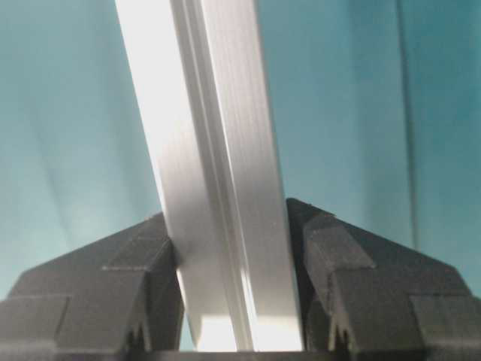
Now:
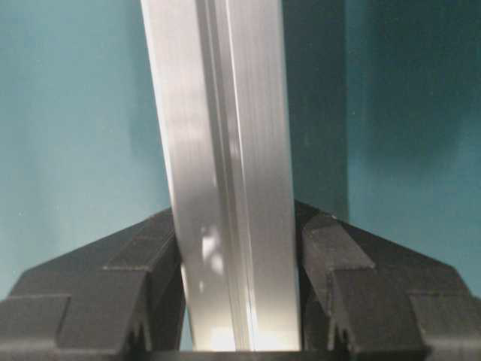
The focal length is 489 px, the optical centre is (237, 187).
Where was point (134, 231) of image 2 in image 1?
on the gripper
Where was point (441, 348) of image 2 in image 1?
on the gripper
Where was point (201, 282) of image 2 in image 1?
moved
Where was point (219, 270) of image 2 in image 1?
moved
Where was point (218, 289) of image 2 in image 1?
moved
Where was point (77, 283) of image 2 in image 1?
on the gripper
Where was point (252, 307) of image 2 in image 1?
moved
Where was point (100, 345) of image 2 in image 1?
on the gripper
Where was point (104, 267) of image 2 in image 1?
on the gripper
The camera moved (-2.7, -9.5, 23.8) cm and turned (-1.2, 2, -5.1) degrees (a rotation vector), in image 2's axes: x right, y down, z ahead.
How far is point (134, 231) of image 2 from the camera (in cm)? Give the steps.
Match in image 1: it moves with the camera, so can't triangulate
Depth by eye ~ 11.7 cm
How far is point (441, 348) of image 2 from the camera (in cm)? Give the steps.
Match in image 1: it moves with the camera, so can't triangulate
Depth by eye ~ 7.7 cm
